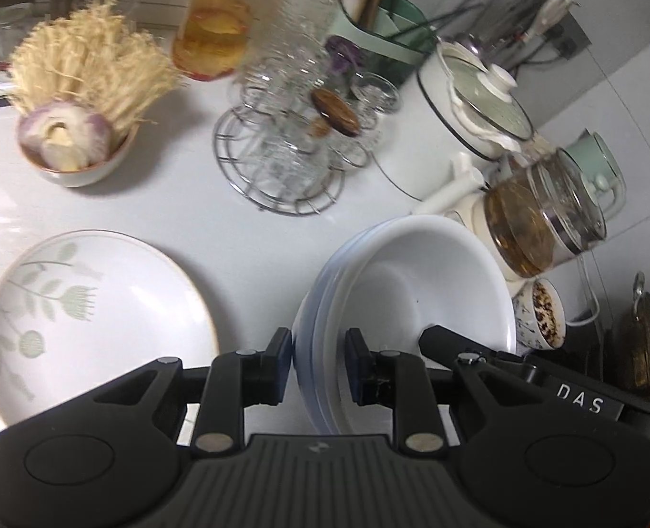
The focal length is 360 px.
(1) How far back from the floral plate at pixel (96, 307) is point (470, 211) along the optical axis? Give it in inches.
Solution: Close to 10.9 in.
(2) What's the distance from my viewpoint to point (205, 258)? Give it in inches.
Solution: Somewhere near 12.9 in.
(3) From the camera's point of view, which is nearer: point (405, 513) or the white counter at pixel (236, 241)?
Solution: The closer one is point (405, 513).
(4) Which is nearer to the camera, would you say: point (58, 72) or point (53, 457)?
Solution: Point (53, 457) is nearer the lens.
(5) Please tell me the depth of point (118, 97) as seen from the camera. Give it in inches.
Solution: It's roughly 9.5 in from the lens.
